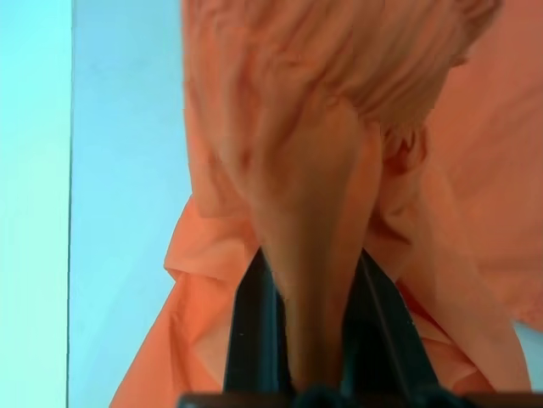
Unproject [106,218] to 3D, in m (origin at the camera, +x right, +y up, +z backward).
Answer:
(-0.120, -0.010, -0.248)

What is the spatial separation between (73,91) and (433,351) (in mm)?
349

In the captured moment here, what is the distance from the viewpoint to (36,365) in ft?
0.74

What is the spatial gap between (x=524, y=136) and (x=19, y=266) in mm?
346

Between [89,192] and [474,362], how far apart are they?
26.6cm

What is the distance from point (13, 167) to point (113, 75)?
125 mm

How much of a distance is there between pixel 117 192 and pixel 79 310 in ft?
0.29

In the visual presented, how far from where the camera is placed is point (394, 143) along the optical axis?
78 millimetres

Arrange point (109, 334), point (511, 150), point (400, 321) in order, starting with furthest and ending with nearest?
1. point (109, 334)
2. point (511, 150)
3. point (400, 321)

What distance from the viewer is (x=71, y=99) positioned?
1.013 feet

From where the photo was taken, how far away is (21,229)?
0.895 feet

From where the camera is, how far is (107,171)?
263mm

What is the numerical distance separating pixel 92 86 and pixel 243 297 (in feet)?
1.02

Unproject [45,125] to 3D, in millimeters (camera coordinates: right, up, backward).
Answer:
(-207, 74, -308)

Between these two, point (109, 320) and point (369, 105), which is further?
point (109, 320)

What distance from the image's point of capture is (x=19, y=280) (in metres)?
0.26

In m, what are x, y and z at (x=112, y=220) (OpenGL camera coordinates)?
(-0.115, -0.012, -0.245)

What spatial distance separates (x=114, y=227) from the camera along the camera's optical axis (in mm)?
243

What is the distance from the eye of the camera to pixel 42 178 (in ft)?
0.94

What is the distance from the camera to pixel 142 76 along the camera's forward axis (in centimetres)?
28.8

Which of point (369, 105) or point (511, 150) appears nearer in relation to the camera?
point (369, 105)

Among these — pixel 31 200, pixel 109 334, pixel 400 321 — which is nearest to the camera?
pixel 400 321

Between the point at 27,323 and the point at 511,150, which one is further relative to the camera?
the point at 27,323
